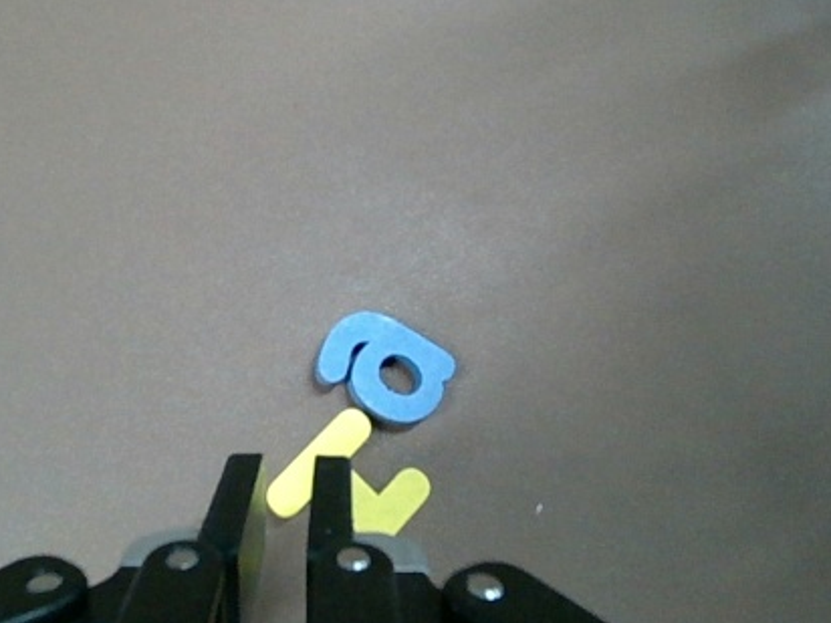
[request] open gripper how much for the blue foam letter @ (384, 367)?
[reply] around 1.3 inches
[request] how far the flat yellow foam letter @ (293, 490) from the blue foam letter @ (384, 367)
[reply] around 1.5 inches
